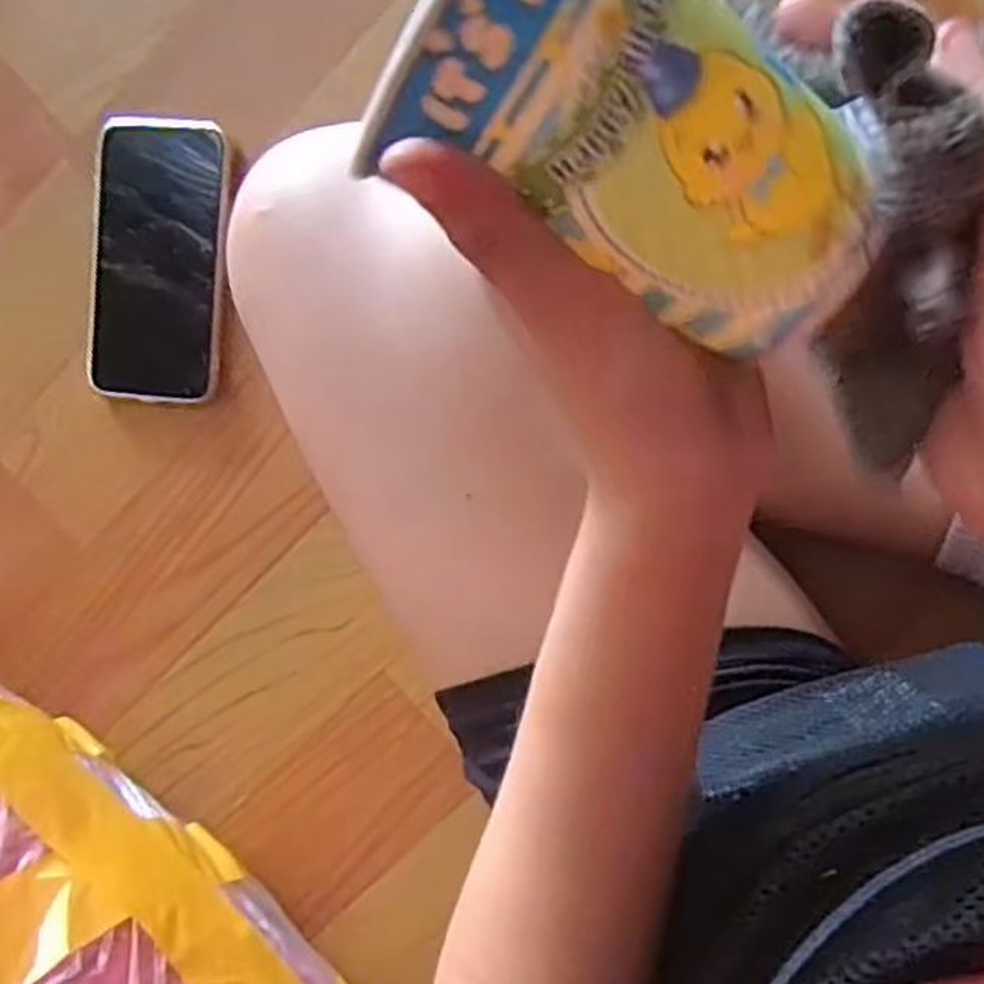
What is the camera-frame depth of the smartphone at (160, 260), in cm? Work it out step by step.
Edges: (166, 117), (155, 404)
Physical span across the line of sight: about 15.6 cm
Span in the image = sqrt((166 - 155)^2 + (404 - 117)^2) = 287 px
Focal length: about 950 px
Depth = focal length * physical span / span in the image = 950 * 15.6 / 287 = 51.6 cm
